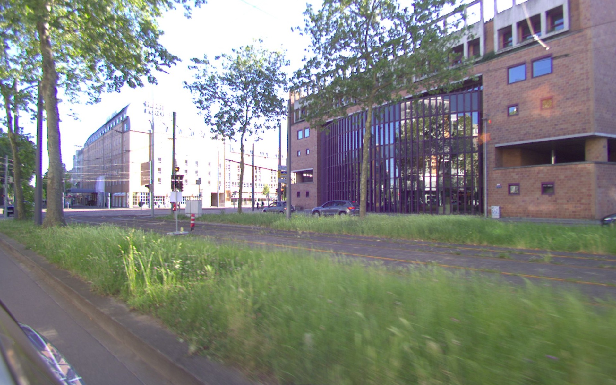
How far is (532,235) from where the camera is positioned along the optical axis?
9.62 meters

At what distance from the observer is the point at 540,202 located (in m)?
25.6

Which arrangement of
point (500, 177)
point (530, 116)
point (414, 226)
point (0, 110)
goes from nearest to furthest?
point (414, 226) < point (0, 110) < point (530, 116) < point (500, 177)

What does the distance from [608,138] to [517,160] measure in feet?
20.4

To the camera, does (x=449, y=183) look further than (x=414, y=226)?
Yes

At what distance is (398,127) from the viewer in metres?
33.6

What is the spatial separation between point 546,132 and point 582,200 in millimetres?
5684

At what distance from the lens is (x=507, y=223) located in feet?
37.5

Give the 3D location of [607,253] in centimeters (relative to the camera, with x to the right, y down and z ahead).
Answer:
(757, 151, 797)

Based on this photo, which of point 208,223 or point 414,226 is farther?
point 208,223

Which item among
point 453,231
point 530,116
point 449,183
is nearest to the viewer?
point 453,231

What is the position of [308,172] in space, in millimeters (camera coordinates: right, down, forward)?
(919, -3145, 55243)

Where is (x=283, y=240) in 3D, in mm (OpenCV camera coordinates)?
(-706, 1718, 11643)

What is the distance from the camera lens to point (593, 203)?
75.6ft

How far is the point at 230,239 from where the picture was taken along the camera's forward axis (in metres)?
11.9

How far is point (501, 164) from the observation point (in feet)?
95.2

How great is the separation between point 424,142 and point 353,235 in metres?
22.6

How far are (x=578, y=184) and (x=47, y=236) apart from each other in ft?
104

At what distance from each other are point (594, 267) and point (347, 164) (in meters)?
32.8

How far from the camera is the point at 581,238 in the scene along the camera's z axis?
929 centimetres

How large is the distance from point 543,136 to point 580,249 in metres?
21.3

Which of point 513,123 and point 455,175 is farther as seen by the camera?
point 455,175

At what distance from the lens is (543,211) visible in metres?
25.5
